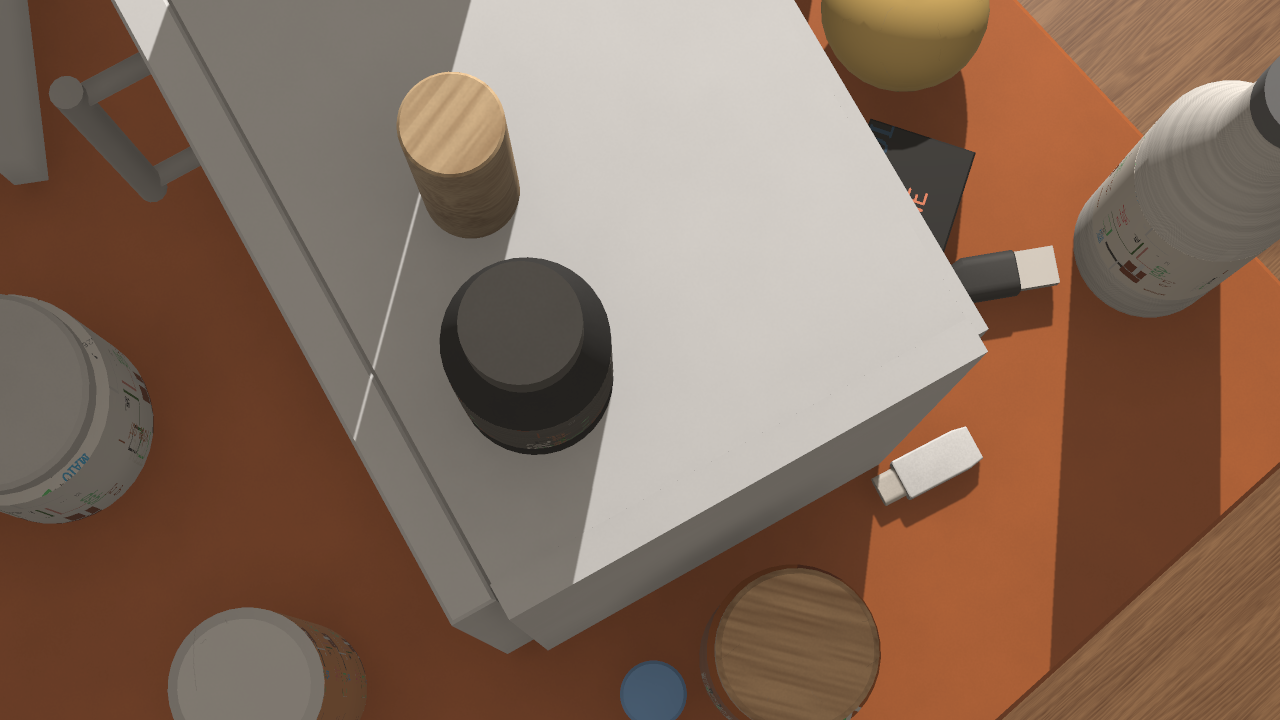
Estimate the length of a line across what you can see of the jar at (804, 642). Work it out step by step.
Actual size: about 6.4 cm
Edges: (701, 642), (879, 642)
Size in pixels = 879 - 701 = 178 px
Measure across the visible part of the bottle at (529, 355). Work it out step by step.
Actual size: about 4.2 cm
Edges: (442, 362), (611, 350)
Size in pixels = sqrt((611 - 442)^2 + (362 - 350)^2) = 169 px
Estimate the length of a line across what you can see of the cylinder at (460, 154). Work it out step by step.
Actual size: about 2.6 cm
Edges: (411, 171), (509, 138)
Size in pixels = sqrt((509 - 411)^2 + (171 - 138)^2) = 103 px
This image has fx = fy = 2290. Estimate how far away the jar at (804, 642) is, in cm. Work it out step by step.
Depth = focal length * actual size / size in pixels = 2290 * 6.4 / 178 = 82.3 cm
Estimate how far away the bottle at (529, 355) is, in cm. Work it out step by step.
Depth = focal length * actual size / size in pixels = 2290 * 4.2 / 169 = 56.9 cm
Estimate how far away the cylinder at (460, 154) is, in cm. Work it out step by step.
Depth = focal length * actual size / size in pixels = 2290 * 2.6 / 103 = 57.8 cm
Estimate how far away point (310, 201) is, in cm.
64.2
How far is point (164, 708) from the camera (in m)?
0.902
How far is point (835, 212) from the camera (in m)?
0.642
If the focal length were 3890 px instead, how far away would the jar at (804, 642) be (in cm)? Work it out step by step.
Depth = focal length * actual size / size in pixels = 3890 * 6.4 / 178 = 139.9 cm
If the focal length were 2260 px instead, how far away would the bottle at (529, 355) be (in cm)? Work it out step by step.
Depth = focal length * actual size / size in pixels = 2260 * 4.2 / 169 = 56.2 cm
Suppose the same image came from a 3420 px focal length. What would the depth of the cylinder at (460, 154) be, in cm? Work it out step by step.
Depth = focal length * actual size / size in pixels = 3420 * 2.6 / 103 = 86.3 cm
